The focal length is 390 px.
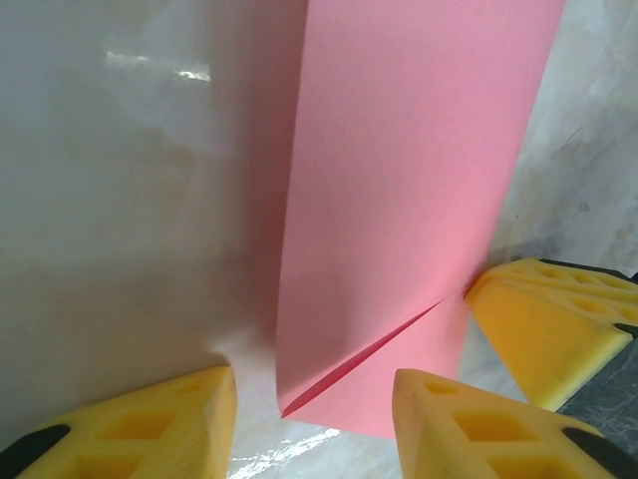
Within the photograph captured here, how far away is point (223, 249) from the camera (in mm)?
77

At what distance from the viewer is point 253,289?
8.6 centimetres

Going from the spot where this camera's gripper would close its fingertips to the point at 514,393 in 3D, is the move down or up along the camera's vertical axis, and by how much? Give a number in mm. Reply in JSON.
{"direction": "down", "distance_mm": 60}

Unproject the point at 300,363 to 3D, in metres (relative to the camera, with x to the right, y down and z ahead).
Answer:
(-0.003, 0.031, 0.102)

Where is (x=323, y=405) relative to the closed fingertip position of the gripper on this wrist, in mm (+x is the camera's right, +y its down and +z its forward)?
(2, 14, 23)

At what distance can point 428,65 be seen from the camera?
8.5 cm

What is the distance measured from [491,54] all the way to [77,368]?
114mm

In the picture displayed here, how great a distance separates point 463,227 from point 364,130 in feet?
0.178

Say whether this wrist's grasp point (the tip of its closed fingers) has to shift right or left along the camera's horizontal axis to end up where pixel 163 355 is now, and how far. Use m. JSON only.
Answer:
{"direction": "left", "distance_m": 0.031}

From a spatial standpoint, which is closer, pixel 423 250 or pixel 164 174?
pixel 164 174

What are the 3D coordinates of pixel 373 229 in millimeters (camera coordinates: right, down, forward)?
(15, -3, 95)

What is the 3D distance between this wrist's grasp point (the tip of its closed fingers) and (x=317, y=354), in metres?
0.011

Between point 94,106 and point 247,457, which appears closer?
point 94,106

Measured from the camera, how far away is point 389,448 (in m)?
0.165

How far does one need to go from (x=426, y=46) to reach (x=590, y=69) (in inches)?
3.52

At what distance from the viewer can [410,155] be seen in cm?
9.3

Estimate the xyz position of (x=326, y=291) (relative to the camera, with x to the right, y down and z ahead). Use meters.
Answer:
(0.003, 0.012, 0.095)

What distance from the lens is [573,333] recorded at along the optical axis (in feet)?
0.335

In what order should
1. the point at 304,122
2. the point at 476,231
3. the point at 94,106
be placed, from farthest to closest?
1. the point at 476,231
2. the point at 304,122
3. the point at 94,106

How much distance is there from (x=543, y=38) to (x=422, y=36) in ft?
0.171

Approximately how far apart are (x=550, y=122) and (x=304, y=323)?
0.109 metres

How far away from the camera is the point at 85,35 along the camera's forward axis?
0.051m

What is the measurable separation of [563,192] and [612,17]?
63 mm

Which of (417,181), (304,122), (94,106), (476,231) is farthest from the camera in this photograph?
(476,231)

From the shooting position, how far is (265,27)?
6.4 centimetres

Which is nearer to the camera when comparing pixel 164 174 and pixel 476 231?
pixel 164 174

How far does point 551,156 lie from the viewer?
0.468ft
